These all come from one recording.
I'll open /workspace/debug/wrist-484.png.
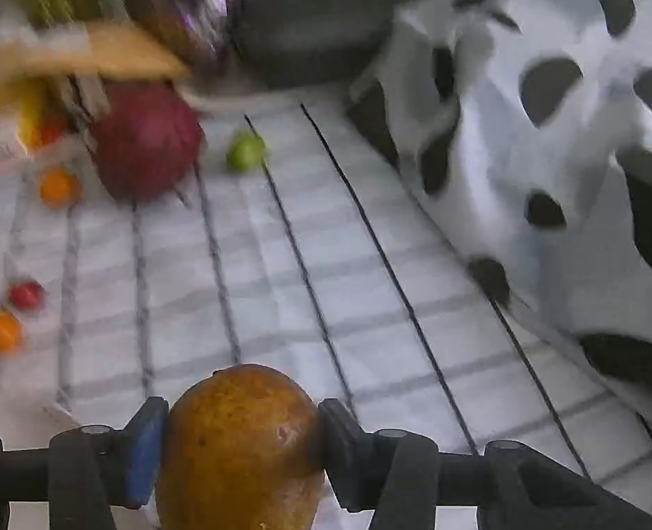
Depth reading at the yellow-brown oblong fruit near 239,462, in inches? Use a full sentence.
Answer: The distance between the lens and the yellow-brown oblong fruit near 239,462 is 4.4 inches.
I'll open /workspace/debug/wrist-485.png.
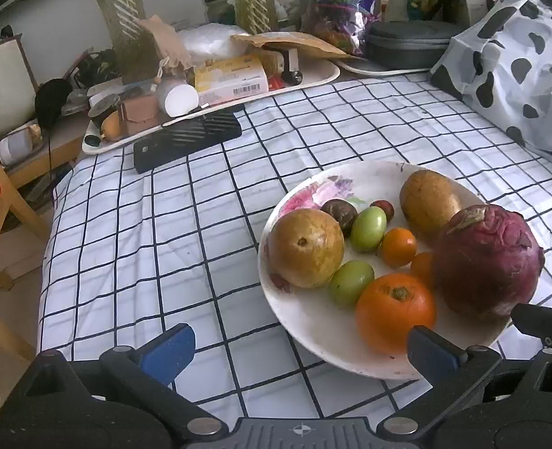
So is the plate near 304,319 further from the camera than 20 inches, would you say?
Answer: Nope.
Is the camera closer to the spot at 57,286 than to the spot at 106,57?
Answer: Yep.
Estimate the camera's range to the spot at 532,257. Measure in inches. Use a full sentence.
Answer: The spot at 532,257 appears at a camera distance of 6.0 inches.
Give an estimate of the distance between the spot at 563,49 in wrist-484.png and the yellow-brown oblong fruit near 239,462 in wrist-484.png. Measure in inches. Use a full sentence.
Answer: From the spot at 563,49 in wrist-484.png to the yellow-brown oblong fruit near 239,462 in wrist-484.png it is 12.1 inches.
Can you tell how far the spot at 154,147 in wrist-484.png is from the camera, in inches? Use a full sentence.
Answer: The spot at 154,147 in wrist-484.png appears at a camera distance of 11.8 inches.
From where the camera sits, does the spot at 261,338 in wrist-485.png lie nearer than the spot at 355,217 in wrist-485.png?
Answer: Yep.
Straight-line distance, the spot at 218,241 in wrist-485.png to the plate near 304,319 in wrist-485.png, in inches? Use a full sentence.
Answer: The spot at 218,241 in wrist-485.png and the plate near 304,319 in wrist-485.png are 4.6 inches apart.
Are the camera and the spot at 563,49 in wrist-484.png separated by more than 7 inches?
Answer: Yep.
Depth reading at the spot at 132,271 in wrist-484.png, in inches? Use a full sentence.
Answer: In camera coordinates, the spot at 132,271 in wrist-484.png has a depth of 11.6 inches.
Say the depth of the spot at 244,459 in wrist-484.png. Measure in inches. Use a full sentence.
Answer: The distance from the camera to the spot at 244,459 in wrist-484.png is 4.4 inches.
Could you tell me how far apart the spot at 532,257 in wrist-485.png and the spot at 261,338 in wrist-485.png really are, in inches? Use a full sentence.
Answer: The spot at 532,257 in wrist-485.png and the spot at 261,338 in wrist-485.png are 7.5 inches apart.
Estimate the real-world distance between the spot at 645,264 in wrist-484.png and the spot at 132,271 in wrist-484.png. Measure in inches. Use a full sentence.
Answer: Taking depth into account, the spot at 645,264 in wrist-484.png and the spot at 132,271 in wrist-484.png are 10.9 inches apart.
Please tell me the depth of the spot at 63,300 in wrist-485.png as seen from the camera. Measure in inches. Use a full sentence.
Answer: The spot at 63,300 in wrist-485.png sits 10.8 inches from the camera.
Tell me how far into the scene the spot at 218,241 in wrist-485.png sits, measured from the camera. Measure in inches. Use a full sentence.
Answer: Looking through the camera, the spot at 218,241 in wrist-485.png is about 11.8 inches away.
